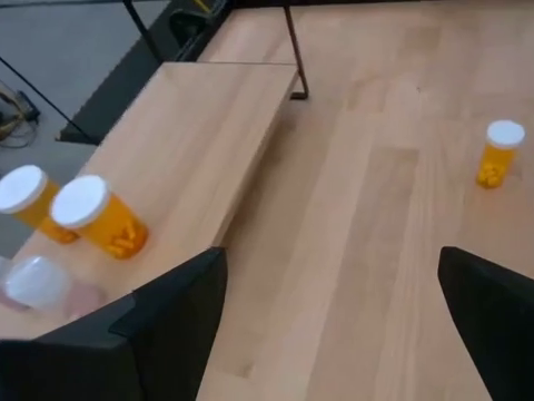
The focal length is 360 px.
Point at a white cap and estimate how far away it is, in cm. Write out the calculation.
Pixel: (81, 198)
Edge pixels: (58, 223), (102, 180)
Size in pixels = sqrt((102 - 58)**2 + (223 - 180)**2) = 62 px
True size ~ 4.3 cm
Distance = focal length * true size / size in pixels = 360 * 4.3 / 62 = 25.0 cm
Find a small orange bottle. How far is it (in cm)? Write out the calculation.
Pixel: (504, 133)
Edge pixels: (485, 148), (511, 160)
Size in pixels = sqrt((511 - 485)**2 + (160 - 148)**2) = 29 px
True size ~ 2.4 cm
Distance = focal length * true size / size in pixels = 360 * 2.4 / 29 = 29.8 cm
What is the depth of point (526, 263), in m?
0.282
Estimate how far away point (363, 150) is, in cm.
38.3
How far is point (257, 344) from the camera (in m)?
0.291
